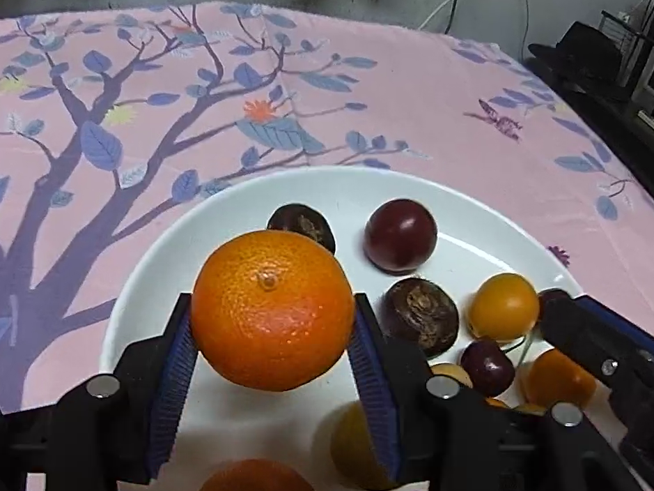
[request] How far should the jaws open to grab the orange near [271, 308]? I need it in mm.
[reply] Just about 41 mm.
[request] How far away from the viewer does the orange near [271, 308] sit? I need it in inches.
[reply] It's about 3.7 in away.
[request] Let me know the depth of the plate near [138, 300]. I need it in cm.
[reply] Roughly 17.0 cm.
